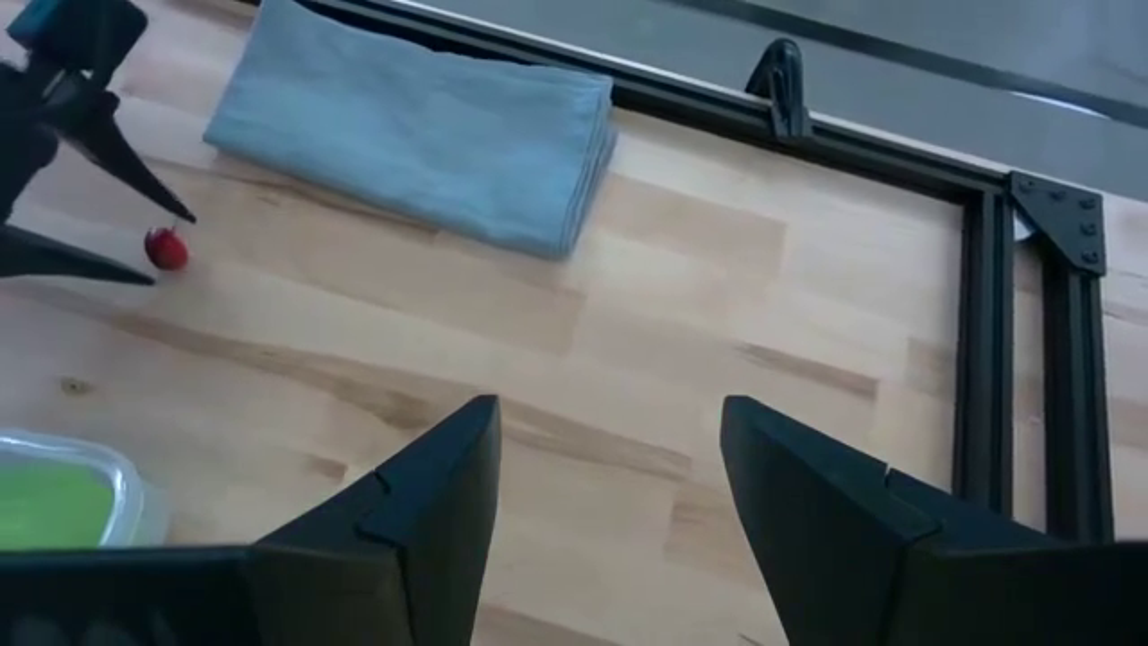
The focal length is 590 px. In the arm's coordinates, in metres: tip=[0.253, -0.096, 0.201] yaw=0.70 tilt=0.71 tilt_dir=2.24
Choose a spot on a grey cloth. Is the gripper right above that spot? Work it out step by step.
Grey cloth: at (417, 139)
Spot straight below the gripper: (577, 492)
Gap right in the picture ≈ -0.105 m
Gap up in the picture ≈ 0.219 m
Picture right, in the arm's axes = (cos(yaw), sin(yaw)) = (cos(0.70), sin(0.70)) = (0.765, 0.644)
Picture up, in the arm's axes = (-sin(yaw), cos(yaw)) = (-0.644, 0.765)
Move = gap right × picture right + gap up × picture up = -0.105 × (0.765, 0.644) + 0.219 × (-0.644, 0.765) = (-0.221, 0.100) m
New position = tip + move = (0.253, -0.096) + (-0.221, 0.100) = (0.032, 0.004) m
Length of the move = √((-0.221)² + 0.100²) = 0.243 m
Lined up (within 0.02 m)? 0.243 ≥ 0.02, so no
